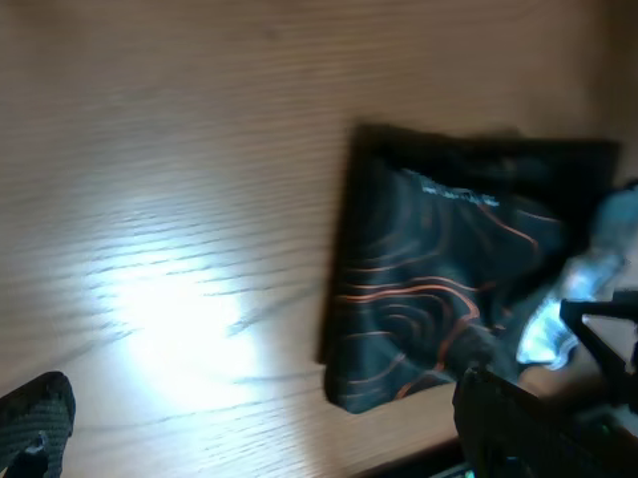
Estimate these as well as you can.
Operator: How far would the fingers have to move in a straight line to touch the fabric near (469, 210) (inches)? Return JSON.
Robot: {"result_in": 8.5}
